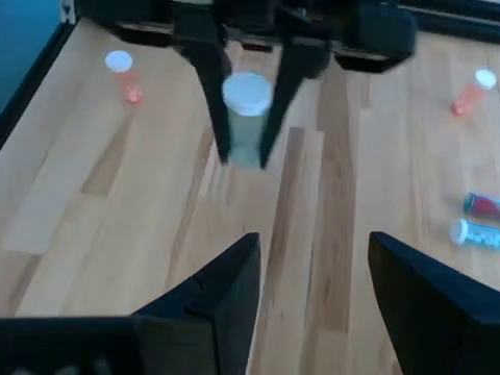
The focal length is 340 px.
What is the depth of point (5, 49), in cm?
43.0
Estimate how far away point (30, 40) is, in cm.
44.1
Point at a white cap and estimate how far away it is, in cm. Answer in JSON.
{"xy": [247, 88], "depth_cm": 17.9}
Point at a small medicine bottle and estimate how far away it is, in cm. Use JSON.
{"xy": [118, 58], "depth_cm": 36.8}
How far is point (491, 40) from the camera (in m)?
0.527
